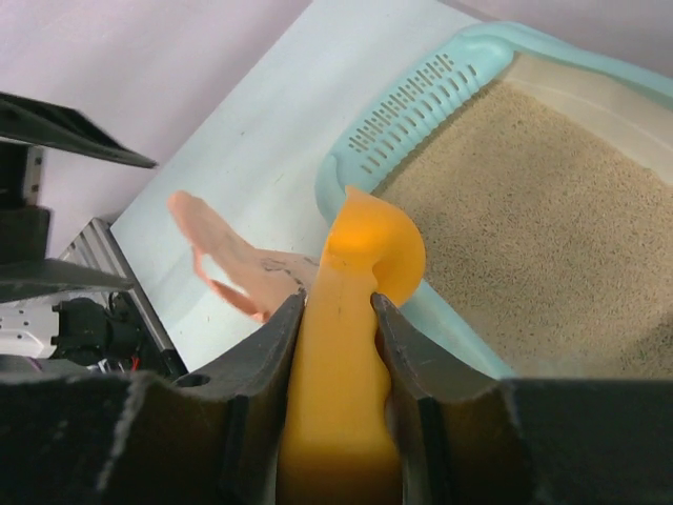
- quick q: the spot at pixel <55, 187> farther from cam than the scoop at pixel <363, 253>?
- Yes.
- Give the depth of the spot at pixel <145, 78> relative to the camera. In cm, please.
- 73 cm.
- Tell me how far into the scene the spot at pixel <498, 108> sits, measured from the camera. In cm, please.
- 55 cm.
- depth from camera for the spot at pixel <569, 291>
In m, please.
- 0.46 m.
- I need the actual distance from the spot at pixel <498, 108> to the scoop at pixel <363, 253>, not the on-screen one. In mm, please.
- 481 mm.
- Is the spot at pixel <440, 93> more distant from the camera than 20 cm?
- Yes.
